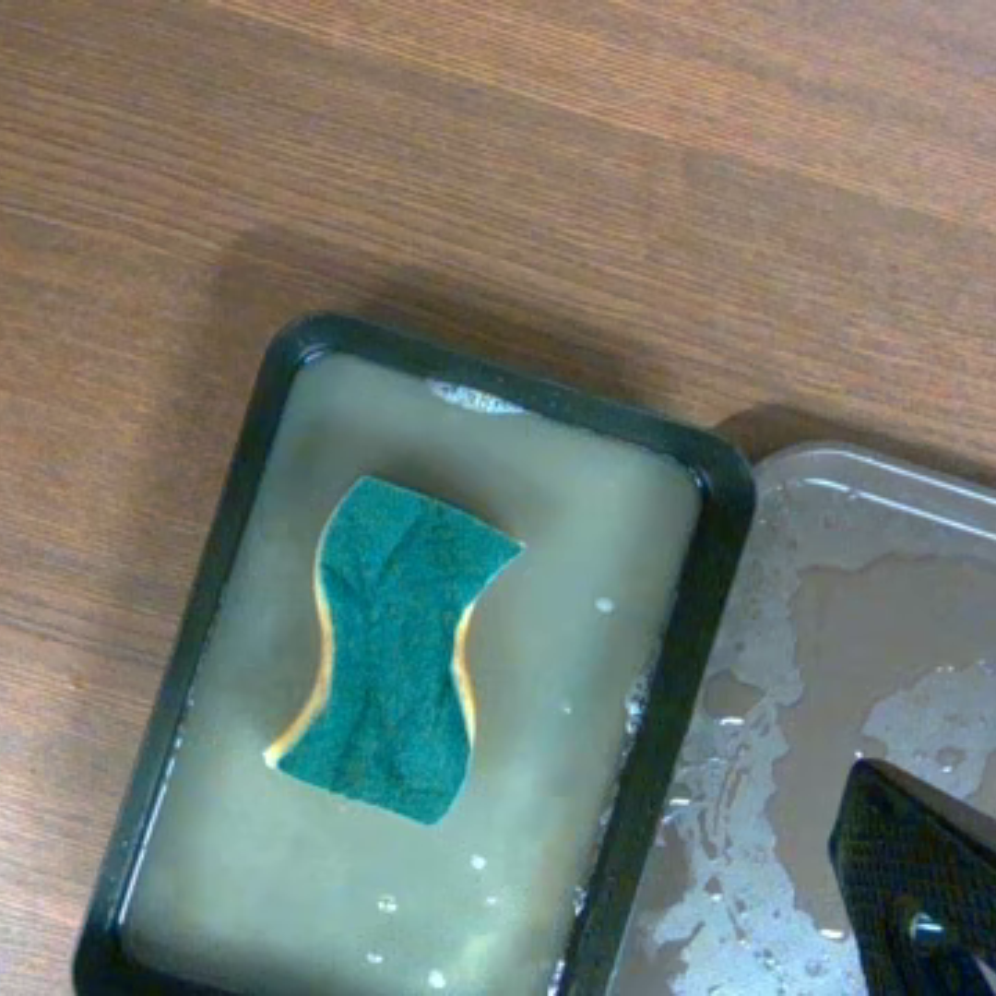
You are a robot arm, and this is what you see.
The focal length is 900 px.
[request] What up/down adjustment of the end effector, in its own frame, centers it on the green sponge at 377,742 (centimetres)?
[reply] Shift 15.2 centimetres down.
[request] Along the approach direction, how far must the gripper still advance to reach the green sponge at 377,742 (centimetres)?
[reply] Looks like 18.5 centimetres.
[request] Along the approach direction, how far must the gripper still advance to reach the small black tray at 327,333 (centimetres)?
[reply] Looks like 28.0 centimetres.
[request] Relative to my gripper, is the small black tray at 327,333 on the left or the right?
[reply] left
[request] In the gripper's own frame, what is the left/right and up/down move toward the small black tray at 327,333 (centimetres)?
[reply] Go 2.9 centimetres left and 2.6 centimetres down.
